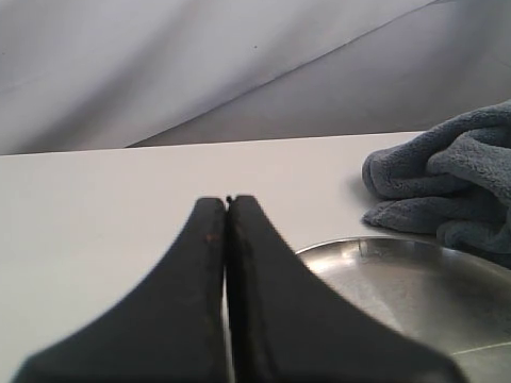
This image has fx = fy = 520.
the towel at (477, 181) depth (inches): 12.2
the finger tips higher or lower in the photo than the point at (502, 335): higher
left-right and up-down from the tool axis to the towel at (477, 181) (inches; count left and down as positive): -5.8, 2.9
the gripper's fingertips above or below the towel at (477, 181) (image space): below
